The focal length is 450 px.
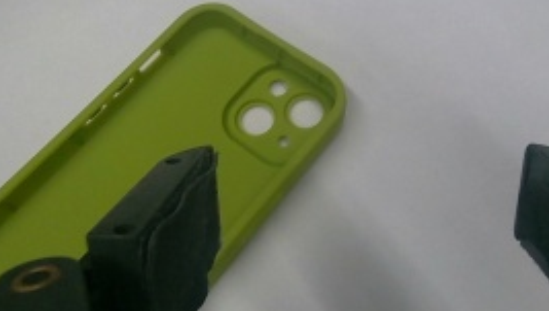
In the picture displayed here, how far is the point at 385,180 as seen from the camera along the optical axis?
0.15 metres

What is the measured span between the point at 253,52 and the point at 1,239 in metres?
0.11

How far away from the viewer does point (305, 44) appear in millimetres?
181

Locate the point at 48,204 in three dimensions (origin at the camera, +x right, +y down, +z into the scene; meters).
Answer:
(-0.080, 0.017, 0.170)

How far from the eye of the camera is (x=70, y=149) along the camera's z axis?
17.7 cm

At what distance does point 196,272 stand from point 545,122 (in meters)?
0.14

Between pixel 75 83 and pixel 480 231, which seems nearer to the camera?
pixel 480 231

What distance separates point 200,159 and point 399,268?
0.269ft

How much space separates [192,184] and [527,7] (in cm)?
16.0

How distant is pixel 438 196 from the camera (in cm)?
14.9

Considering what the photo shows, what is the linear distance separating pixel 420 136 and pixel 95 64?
5.29 inches

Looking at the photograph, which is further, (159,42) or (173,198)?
(159,42)

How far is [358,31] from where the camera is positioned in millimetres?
179

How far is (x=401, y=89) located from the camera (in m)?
0.17

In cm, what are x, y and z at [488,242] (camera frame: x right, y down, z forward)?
(7.1, 2.9, 14.1)

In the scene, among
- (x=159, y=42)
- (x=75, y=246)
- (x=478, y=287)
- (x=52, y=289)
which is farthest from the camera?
(x=159, y=42)

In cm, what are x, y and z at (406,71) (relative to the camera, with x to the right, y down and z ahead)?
(5.2, -3.3, 16.9)

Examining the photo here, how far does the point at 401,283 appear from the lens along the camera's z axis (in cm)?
14.2

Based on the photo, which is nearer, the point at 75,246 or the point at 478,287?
the point at 478,287

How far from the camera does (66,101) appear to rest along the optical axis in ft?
0.62

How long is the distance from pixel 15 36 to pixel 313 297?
16.8cm

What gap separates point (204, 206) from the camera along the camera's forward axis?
0.303 feet

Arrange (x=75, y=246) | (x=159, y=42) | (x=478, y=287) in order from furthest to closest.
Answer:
(x=159, y=42), (x=75, y=246), (x=478, y=287)
